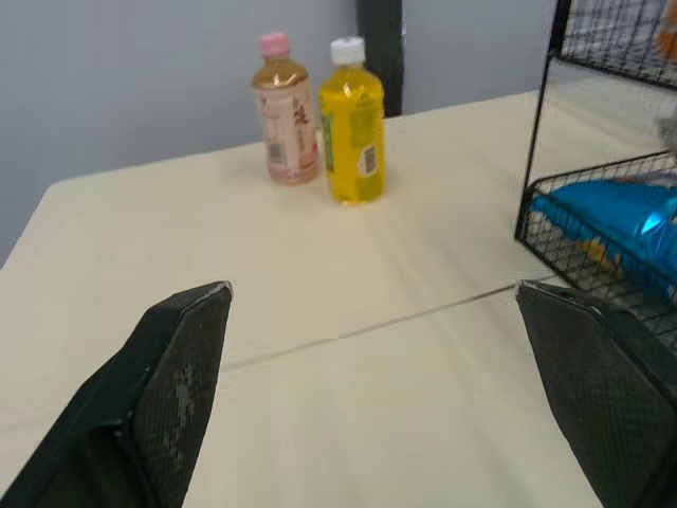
1. Sanity check: how long is the small yellow bottle at (353, 122) really?
Roughly 153 millimetres
2. What's the small yellow bottle at (353, 122)'s width?
Roughly 57 millimetres
3. What is the distance between the small yellow bottle at (353, 122) and the small pink-capped bottle at (282, 111), measured point to point?
Roughly 92 millimetres
4. How far does the camera sit from the small yellow bottle at (353, 122)?
Roughly 379 millimetres
5. To pick up the small pink-capped bottle at (282, 111), how wide is it across?
Roughly 55 millimetres
6. Longest visible extent of the small pink-capped bottle at (282, 111)?
Roughly 155 millimetres
